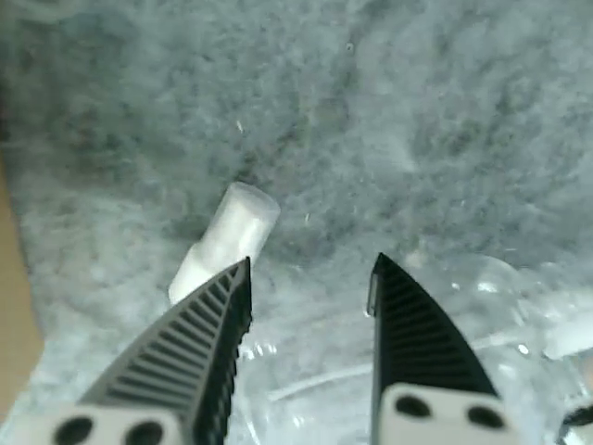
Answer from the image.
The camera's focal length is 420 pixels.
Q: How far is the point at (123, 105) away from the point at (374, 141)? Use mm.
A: In the real scene, the point at (123, 105) and the point at (374, 141) are separated by 82 mm, point to point.
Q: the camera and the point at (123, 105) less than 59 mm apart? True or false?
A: False.
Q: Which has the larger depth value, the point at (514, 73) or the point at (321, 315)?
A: As for the point at (514, 73) and the point at (321, 315), the farther away is the point at (321, 315).
